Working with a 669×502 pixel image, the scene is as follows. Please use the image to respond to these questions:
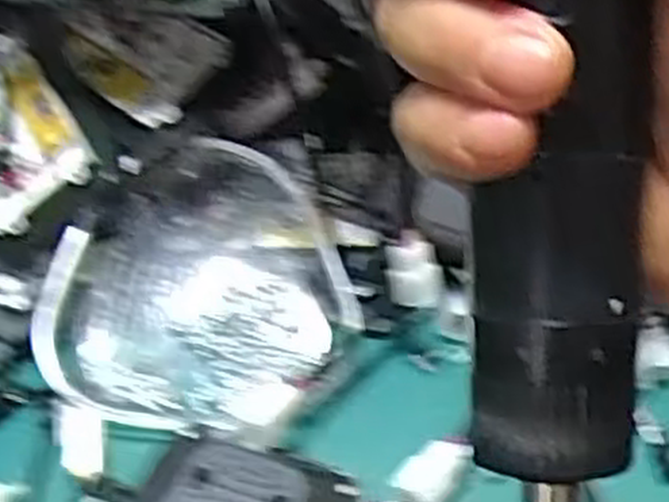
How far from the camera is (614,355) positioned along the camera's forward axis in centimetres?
18.9

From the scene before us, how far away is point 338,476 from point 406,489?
0.097 ft

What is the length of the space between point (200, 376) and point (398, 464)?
0.106 m

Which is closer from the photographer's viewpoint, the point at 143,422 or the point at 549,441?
the point at 549,441

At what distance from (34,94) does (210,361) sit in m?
0.175

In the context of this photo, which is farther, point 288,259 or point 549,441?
point 288,259

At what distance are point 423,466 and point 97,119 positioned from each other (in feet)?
0.802

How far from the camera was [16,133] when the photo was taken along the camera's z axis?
538mm

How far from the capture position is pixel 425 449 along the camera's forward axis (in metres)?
0.444

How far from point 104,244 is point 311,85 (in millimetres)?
138

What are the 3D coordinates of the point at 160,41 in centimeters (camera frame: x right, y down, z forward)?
(-9.2, -11.0, 54.4)

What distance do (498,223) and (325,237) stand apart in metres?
0.336

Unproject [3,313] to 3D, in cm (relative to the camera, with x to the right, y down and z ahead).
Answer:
(-16.0, 3.0, 49.9)

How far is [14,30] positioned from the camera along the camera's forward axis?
577 millimetres

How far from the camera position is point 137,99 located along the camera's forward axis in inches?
20.82

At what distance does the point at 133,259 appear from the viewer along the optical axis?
0.521 meters

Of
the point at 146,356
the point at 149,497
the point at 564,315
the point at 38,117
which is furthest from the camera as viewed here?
the point at 38,117

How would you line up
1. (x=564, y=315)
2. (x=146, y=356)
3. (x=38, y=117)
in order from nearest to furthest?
(x=564, y=315) < (x=146, y=356) < (x=38, y=117)

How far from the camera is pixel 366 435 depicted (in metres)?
0.460

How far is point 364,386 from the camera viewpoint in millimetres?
493

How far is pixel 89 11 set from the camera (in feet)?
1.863

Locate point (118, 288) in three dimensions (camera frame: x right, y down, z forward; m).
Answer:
(-0.107, 0.019, 0.510)
